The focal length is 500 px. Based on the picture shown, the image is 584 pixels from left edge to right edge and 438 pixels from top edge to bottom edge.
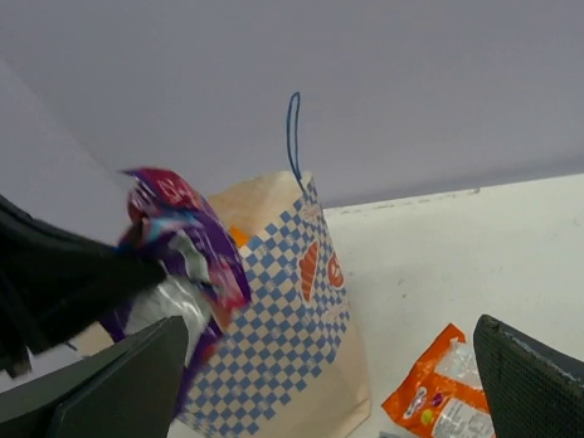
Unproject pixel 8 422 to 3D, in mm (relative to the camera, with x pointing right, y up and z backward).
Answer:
(-42, -30, -73)

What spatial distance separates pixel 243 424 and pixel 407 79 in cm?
50.2

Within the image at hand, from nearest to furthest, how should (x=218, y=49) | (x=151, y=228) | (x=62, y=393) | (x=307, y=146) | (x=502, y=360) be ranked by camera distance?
(x=62, y=393) < (x=502, y=360) < (x=151, y=228) < (x=218, y=49) < (x=307, y=146)

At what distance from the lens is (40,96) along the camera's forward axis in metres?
0.95

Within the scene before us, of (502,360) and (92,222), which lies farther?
(92,222)

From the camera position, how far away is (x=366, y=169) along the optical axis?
33.11 inches

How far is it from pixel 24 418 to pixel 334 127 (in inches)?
29.61

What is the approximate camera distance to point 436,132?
748 mm

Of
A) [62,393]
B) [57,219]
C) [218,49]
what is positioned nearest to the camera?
[62,393]

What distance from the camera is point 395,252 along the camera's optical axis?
76.7 cm

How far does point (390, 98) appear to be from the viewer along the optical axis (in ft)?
2.40

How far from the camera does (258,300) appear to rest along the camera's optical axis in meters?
0.52

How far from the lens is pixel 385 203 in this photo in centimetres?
86.4

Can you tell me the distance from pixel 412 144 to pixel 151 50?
43.0cm

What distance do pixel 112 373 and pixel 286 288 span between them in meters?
0.43

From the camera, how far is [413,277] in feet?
2.34

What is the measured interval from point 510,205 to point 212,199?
0.44 meters

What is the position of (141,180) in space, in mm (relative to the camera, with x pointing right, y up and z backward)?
(-88, 22, -301)

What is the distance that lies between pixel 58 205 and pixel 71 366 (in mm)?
936

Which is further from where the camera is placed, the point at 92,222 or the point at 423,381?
the point at 92,222

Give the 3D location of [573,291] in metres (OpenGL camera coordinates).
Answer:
(0.346, -0.088, -0.577)

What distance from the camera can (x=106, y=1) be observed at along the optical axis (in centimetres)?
76.8

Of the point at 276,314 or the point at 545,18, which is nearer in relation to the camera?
the point at 276,314
